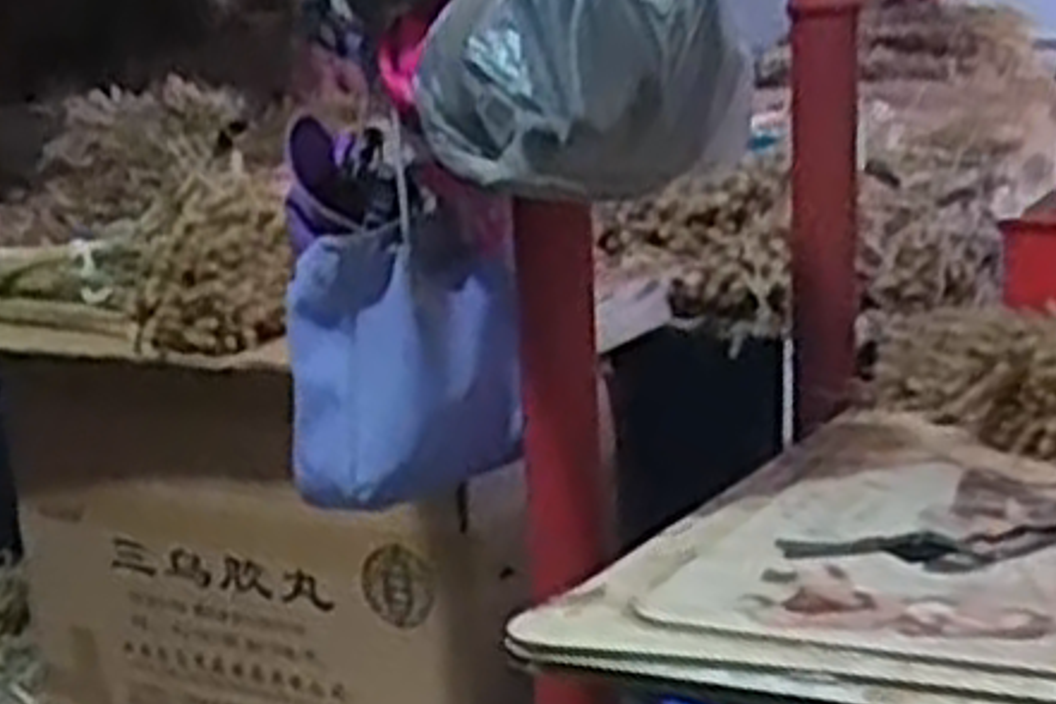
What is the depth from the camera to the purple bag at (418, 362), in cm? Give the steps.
Opposite edges: (389, 222), (389, 507)
Actual size across the line of sight ≈ 28.0 cm
Size in pixels = 507 - 222 = 285 px
Focal length ≈ 1650 px
Distance from the camera = focal length · actual size / size in pixels = 1650 · 28.0 / 285 = 162.1 cm
